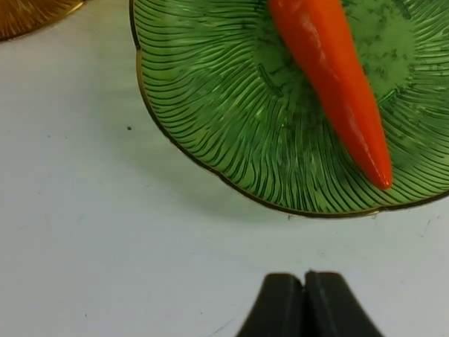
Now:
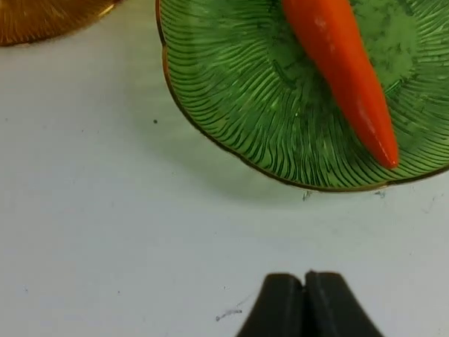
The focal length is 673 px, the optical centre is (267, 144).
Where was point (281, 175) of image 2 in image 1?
[264, 196]
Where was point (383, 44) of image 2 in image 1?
[377, 49]
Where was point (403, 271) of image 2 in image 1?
[393, 299]
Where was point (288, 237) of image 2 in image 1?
[270, 259]
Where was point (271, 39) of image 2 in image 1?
[257, 41]
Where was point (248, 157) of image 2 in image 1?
[228, 175]
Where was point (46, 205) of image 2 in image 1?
[7, 219]
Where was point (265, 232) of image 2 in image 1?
[245, 253]
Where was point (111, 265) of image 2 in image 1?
[77, 286]
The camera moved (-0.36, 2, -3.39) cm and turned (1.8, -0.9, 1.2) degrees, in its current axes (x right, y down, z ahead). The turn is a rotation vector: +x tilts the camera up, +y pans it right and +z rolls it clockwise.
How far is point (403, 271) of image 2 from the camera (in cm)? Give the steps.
In image 1: (393, 299)
Lens distortion: small
Corrected for the turn = (393, 299) rotated by (-1.8, 0.9, -1.2) degrees = (408, 319)
Disparity in y = 319 - 271 = 48 px
Pixels from centre = 319 - 144 = 175 px
Depth = (focal length · move down - pixels from centre · move ahead) / disparity = (673 · 2 - 175 · (-3.39)) / 48 = (1346 - (-593.25)) / 48 = 1939.25 / 48 = 40.4 cm
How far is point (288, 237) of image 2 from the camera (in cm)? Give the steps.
In image 1: (270, 259)
Lens distortion: small
Corrected for the turn = (270, 259) rotated by (-1.8, 0.9, -1.2) degrees = (283, 281)
Disparity in y = 281 - 237 = 44 px
Pixels from centre = 281 - 144 = 137 px
Depth = (focal length · move down - pixels from centre · move ahead) / disparity = (673 · 2 - 137 · (-3.39)) / 44 = (1346 - (-464.43)) / 44 = 1810.43 / 44 = 41.1 cm
